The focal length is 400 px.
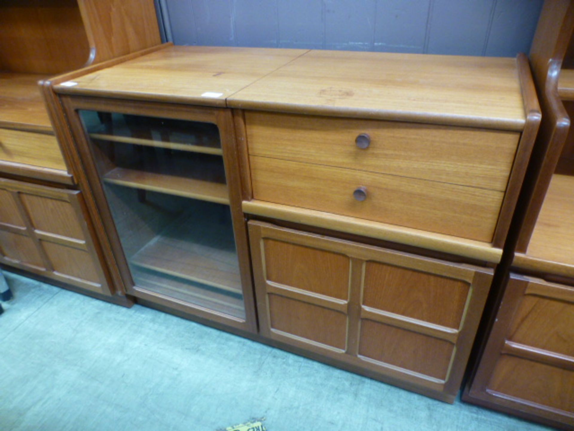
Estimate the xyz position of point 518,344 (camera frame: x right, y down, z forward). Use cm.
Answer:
(56, 31, 96)

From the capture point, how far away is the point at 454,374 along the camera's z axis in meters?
1.08

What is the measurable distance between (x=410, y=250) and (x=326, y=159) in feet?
0.96

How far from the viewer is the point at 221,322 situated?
54.4 inches

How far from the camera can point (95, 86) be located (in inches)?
41.4

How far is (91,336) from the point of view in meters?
1.45

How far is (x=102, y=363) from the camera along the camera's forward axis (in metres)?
1.35

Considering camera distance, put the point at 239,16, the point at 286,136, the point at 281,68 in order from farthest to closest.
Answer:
1. the point at 239,16
2. the point at 281,68
3. the point at 286,136

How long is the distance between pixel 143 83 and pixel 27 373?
1.04 m

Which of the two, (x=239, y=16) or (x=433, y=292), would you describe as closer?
(x=433, y=292)

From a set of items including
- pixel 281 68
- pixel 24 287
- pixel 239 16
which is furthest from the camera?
pixel 24 287

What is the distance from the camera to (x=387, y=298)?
1036 millimetres

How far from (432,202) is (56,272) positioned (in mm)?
1443

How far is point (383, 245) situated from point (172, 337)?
2.88 feet

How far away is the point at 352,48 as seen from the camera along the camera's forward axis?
126cm

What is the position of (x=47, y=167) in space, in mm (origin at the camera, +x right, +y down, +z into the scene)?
(-776, -155, 1294)

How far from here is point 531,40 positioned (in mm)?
1075

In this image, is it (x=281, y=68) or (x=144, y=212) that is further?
(x=144, y=212)

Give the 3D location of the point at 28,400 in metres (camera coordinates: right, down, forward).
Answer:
(-0.81, 0.58, 1.25)

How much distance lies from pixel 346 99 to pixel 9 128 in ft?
3.63

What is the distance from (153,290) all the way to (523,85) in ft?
4.25

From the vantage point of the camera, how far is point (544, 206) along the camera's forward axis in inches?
37.9

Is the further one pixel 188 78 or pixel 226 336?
pixel 226 336
